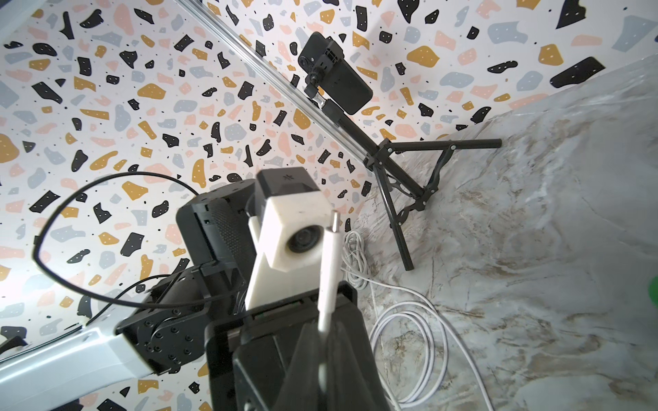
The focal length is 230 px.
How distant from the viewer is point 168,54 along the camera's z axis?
0.632 m

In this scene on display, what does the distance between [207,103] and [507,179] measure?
733mm

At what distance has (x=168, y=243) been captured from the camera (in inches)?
24.05

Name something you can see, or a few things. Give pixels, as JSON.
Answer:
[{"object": "white charging cable", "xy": [330, 263]}]

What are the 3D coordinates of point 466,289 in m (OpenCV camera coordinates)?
(0.204, 0.115, 0.330)

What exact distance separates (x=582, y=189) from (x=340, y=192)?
23.15 inches

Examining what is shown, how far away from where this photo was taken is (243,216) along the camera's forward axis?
18.6cm

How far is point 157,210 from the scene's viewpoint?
0.608 m

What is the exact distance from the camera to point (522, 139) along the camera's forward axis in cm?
38.9

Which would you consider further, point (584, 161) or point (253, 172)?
point (253, 172)

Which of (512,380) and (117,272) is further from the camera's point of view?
(117,272)

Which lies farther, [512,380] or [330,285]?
[512,380]

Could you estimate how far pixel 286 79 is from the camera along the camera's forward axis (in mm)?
725

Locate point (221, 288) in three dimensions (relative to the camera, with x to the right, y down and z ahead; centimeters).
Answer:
(-9.4, 7.2, 21.2)

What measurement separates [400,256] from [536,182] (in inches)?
9.65

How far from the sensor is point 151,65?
2.024 ft

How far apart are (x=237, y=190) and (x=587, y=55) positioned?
0.535 m

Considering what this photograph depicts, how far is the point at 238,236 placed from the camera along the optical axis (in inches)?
7.35
